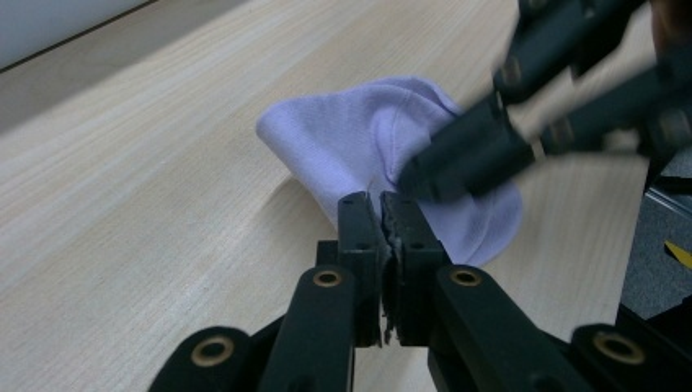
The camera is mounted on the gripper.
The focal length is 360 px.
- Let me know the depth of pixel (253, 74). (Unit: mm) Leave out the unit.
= 182
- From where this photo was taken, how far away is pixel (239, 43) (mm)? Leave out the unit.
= 191
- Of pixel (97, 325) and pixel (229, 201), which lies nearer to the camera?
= pixel (97, 325)
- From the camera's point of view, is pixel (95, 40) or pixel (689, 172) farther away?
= pixel (689, 172)
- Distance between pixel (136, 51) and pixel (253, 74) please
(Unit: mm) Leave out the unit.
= 57
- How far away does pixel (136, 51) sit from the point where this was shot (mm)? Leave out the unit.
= 174
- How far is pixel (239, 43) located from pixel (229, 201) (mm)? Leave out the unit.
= 97
